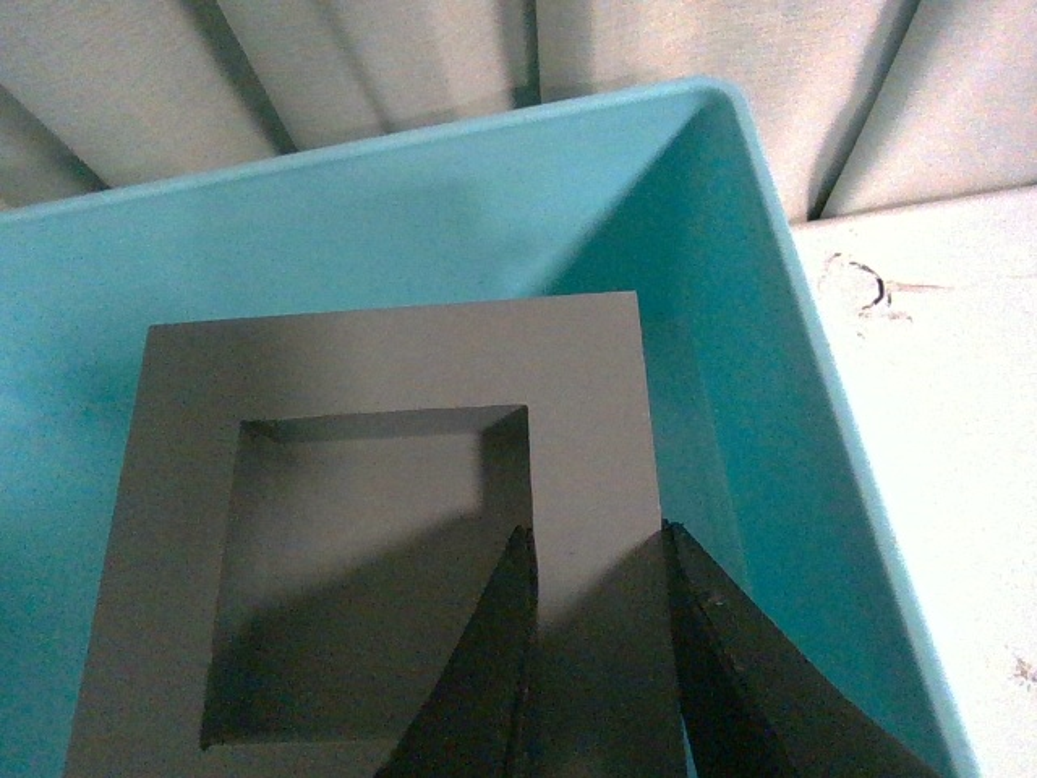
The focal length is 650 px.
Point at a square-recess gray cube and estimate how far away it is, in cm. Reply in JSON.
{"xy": [332, 474], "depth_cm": 11.2}
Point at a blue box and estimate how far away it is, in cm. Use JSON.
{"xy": [639, 190], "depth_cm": 20.1}
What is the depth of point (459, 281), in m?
0.231
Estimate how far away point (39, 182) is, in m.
0.232
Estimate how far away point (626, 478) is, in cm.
9.5
